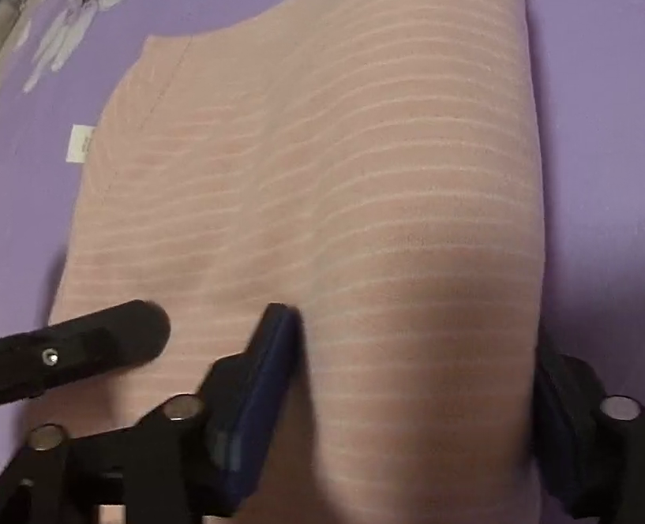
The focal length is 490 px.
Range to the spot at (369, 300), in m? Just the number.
0.094
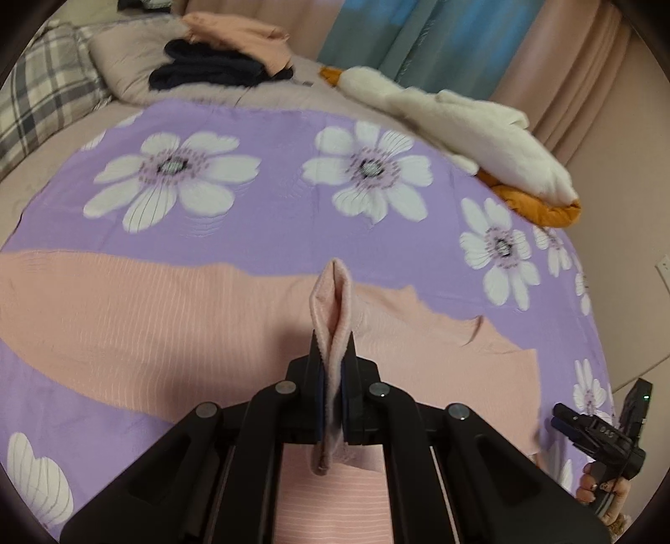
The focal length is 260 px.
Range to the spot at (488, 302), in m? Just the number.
0.348
